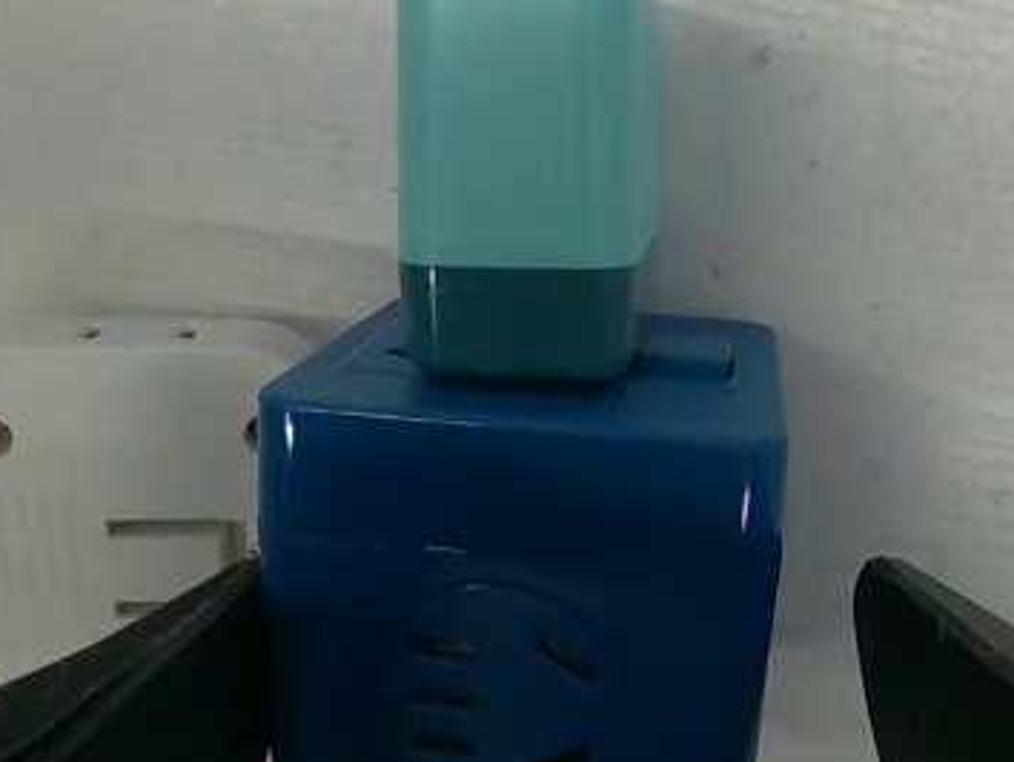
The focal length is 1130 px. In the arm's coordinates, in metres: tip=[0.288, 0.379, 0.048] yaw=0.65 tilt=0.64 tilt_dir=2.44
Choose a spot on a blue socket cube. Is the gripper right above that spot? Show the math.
Blue socket cube: pixel (522, 577)
Spot straight below the gripper: (570, 588)
Gap right in the picture ≈ -0.001 m
Gap up in the picture ≈ 0.011 m
Picture right, in the arm's axes = (cos(yaw), sin(yaw)) = (cos(0.65), sin(0.65)) = (0.796, 0.605)
Picture up, in the arm's axes = (-sin(yaw), cos(yaw)) = (-0.605, 0.796)
Move = gap right * picture right + gap up * picture up = -0.001 * (0.796, 0.605) + 0.011 * (-0.605, 0.796) = (-0.007, 0.008) m
New position = tip + move = (0.288, 0.379) + (-0.007, 0.008) = (0.281, 0.387) m
Distance to move = sqrt((-0.007)^2 + 0.008^2) = 0.011 m
Lined up (within 0.02 m)? 0.011 < 0.02, so yes
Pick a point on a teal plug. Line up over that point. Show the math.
Teal plug: pixel (531, 50)
Spot straight below the gripper: (570, 588)
Gap right in the picture ≈ -0.001 m
Gap up in the picture ≈ 0.066 m
Picture right, in the arm's axes = (cos(yaw), sin(yaw)) = (cos(0.65), sin(0.65)) = (0.796, 0.605)
Picture up, in the arm's axes = (-sin(yaw), cos(yaw)) = (-0.605, 0.796)
Move = gap right * picture right + gap up * picture up = -0.001 * (0.796, 0.605) + 0.066 * (-0.605, 0.796) = (-0.041, 0.052) m
New position = tip + move = (0.288, 0.379) + (-0.041, 0.052) = (0.247, 0.431) m
Distance to move = sqrt((-0.041)^2 + 0.052^2) = 0.066 m
Lined up before moving (within 0.02 m)? 0.066 >= 0.02, so no
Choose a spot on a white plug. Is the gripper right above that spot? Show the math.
White plug: pixel (84, 456)
Spot straight below the gripper: (570, 588)
Gap right in the picture ≈ -0.086 m
Gap up in the picture ≈ 0.008 m
Picture right, in the arm's axes = (cos(yaw), sin(yaw)) = (cos(0.65), sin(0.65)) = (0.796, 0.605)
Picture up, in the arm's axes = (-sin(yaw), cos(yaw)) = (-0.605, 0.796)
Move = gap right * picture right + gap up * picture up = -0.086 * (0.796, 0.605) + 0.008 * (-0.605, 0.796) = (-0.073, -0.046) m
New position = tip + move = (0.288, 0.379) + (-0.073, -0.046) = (0.215, 0.333) m
Distance to move = sqrt((-0.073)^2 + (-0.046)^2) = 0.086 m
Lined up (within 0.02 m)? 0.086 >= 0.02, so no
